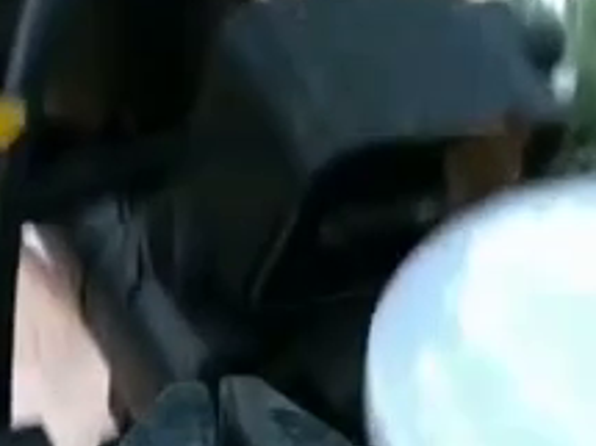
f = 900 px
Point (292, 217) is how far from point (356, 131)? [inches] 0.6 inches
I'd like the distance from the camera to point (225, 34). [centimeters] 14.2 centimeters
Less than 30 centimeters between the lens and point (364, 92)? yes
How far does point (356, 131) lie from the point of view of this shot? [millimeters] 131 millimeters
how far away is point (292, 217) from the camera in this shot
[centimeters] 13.4 centimeters
